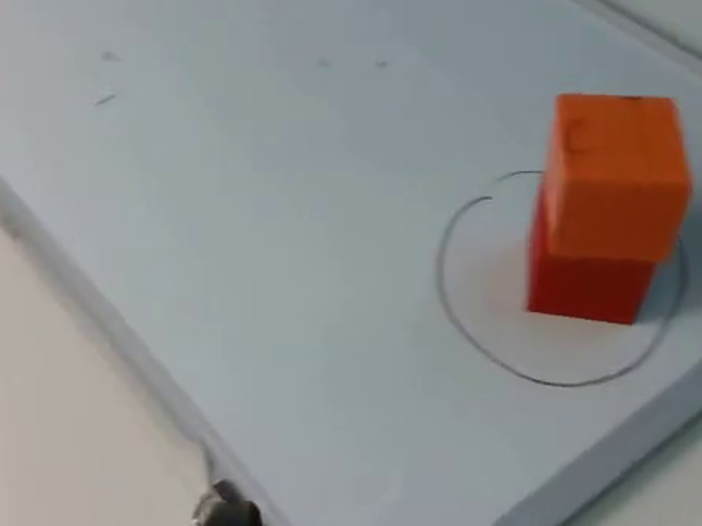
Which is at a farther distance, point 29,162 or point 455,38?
point 455,38

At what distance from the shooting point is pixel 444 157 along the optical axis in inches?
21.86

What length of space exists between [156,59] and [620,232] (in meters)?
0.330

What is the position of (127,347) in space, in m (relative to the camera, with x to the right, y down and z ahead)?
(-0.112, 0.042, 0.480)

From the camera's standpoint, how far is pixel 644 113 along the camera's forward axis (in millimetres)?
425

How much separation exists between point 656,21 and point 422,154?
0.651ft

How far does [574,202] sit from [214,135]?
242 millimetres

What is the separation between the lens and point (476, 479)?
429 millimetres

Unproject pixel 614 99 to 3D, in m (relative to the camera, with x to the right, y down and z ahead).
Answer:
(0.113, -0.071, 0.431)

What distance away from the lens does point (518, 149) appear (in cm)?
55.7

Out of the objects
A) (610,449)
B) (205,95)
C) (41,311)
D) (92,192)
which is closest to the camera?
(610,449)

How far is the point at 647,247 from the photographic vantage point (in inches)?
16.93

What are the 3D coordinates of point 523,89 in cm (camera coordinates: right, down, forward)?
(10.3, -10.3, 59.0)

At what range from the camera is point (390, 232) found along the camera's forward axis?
521 millimetres

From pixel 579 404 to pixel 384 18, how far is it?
303 millimetres

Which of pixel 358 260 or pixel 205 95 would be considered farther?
pixel 205 95

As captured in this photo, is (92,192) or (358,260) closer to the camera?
(358,260)

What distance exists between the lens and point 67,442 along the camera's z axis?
1.481 ft

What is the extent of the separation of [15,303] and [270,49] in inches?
9.11

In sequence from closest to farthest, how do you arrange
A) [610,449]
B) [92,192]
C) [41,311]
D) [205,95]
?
1. [610,449]
2. [41,311]
3. [92,192]
4. [205,95]

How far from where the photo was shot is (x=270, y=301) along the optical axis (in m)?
0.494

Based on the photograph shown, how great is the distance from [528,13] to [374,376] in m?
0.294

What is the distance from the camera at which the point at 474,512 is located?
41.9 cm
